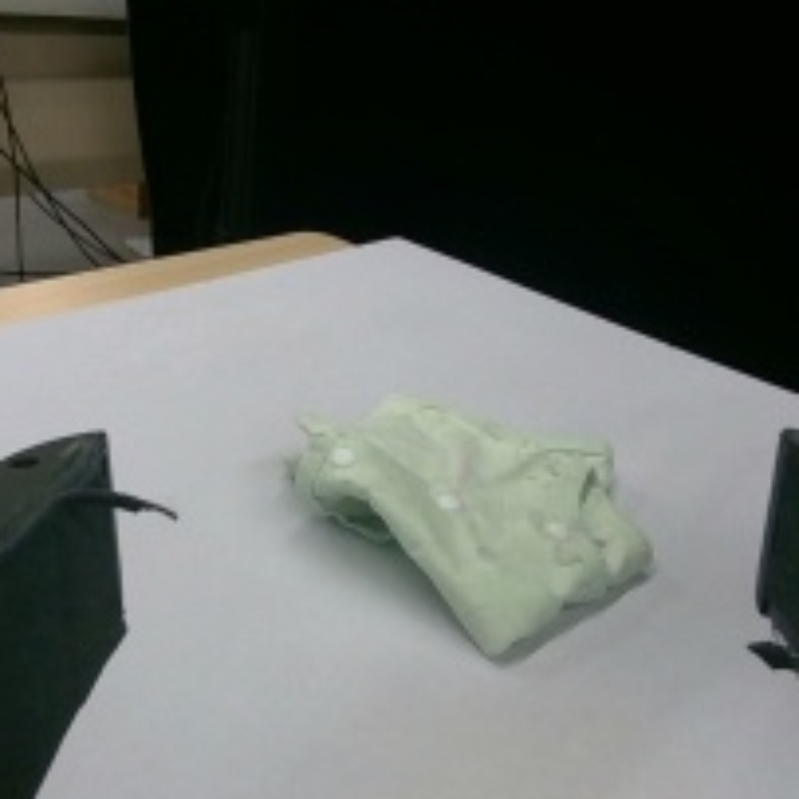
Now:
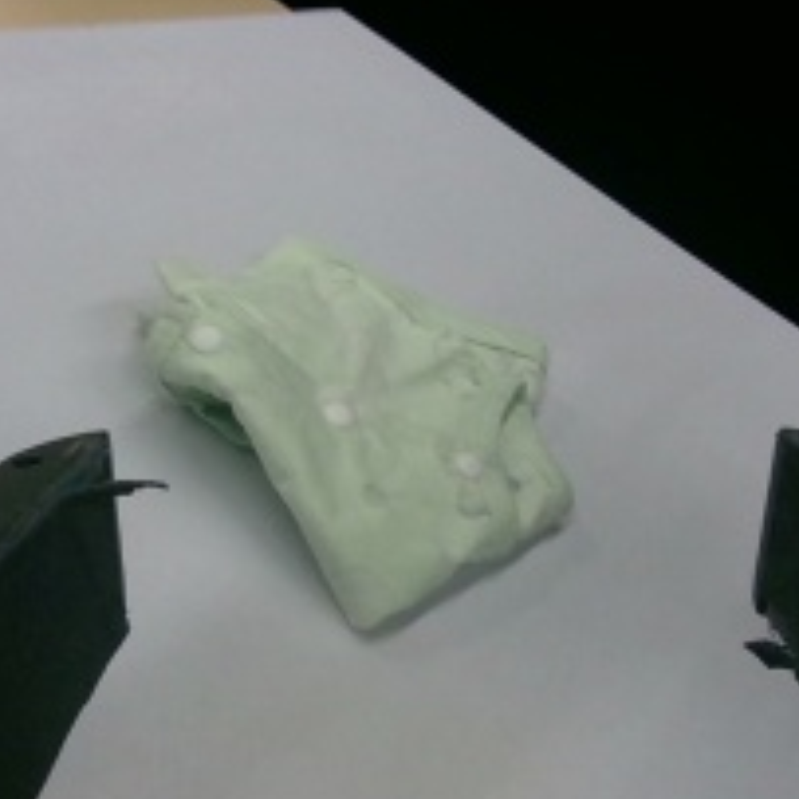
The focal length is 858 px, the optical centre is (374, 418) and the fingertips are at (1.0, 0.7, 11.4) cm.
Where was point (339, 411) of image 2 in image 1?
[449, 500]
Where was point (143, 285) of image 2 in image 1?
[288, 442]
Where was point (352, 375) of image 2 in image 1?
[454, 477]
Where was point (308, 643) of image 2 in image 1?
[452, 672]
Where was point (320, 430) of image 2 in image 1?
[437, 513]
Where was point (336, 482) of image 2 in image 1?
[455, 547]
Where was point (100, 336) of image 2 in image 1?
[260, 481]
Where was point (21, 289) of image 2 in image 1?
[196, 457]
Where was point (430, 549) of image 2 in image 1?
[538, 589]
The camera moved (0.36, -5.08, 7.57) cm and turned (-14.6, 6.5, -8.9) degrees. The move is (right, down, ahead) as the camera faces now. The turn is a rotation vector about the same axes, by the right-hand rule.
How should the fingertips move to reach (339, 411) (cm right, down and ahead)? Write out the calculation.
Match in image 1: (449, 500)
Lens distortion: small
Without the rotation = (449, 500) rotated by (14.6, -6.5, 8.9) degrees = (355, 284)
Shift in y = 284 - 411 = -127 px
Pixels from centre = 284 - 418 = -134 px
Depth = (focal length × move down - pixels from centre × move ahead) / shift = (858 × (-5.08) - (-134) × 7.57) / (-127) = (-4358.64 - (-1014.38)) / (-127) = -3344.26 / (-127) = 26.3 cm
Right of the camera = (x - centre x) × depth / focal length = (339 - 374) × 26.3 / 858 = -1.1 cm
Down from the camera = (y - centre y) × depth / focal length = (411 - 418) × 26.3 / 858 = -0.2 cm
Offset = (right, down, depth) - fingertips = (-1.1, -0.2, 26.3) - (1.0, 0.7, 11.4) = (-2.1, -0.9, 14.9) cm
Between the fingers? no
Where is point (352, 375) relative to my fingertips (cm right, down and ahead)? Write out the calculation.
Match in image 1: (454, 477)
Lens distortion: small
Without the rotation = (454, 477) rotated by (14.6, -6.5, 8.9) degrees = (364, 262)
Shift in y = 262 - 375 = -113 px
Pixels from centre = 262 - 418 = -156 px
Depth = (focal length × move down - pixels from centre × move ahead) / shift = (858 × (-5.08) - (-156) × 7.57) / (-113) = (-4358.64 - (-1180.92)) / (-113) = -3177.72 / (-113) = 28.1 cm
Right of the camera = (x - centre x) × depth / focal length = (352 - 374) × 28.1 / 858 = -0.7 cm
Down from the camera = (y - centre y) × depth / focal length = (375 - 418) × 28.1 / 858 = -1.4 cm
Offset = (right, down, depth) - fingertips = (-0.7, -1.4, 28.1) - (1.0, 0.7, 11.4) = (-1.7, -2.1, 16.7) cm
Between the fingers? no
